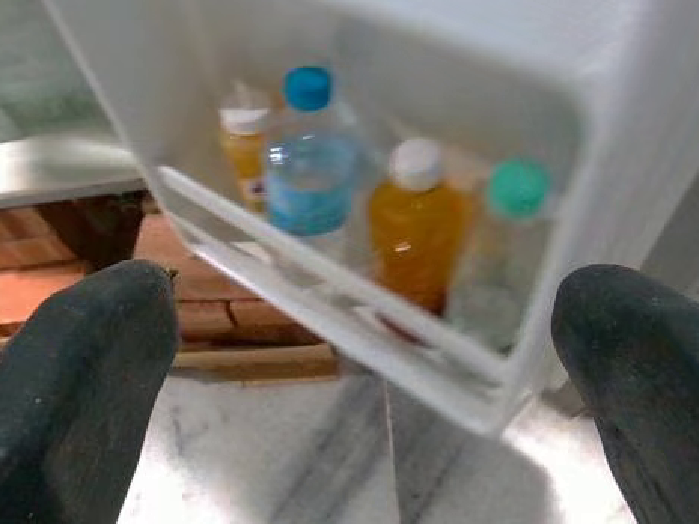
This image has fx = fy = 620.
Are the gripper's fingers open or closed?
They are open, with a wide gap between the two dark fingers.
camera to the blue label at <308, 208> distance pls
424 millimeters
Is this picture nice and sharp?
No, it looks blurry, especially around the bottles and the shelf.
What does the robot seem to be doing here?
It seems to be reaching toward a white shelf that holds several bottles, perhaps to pick one up or put one away.
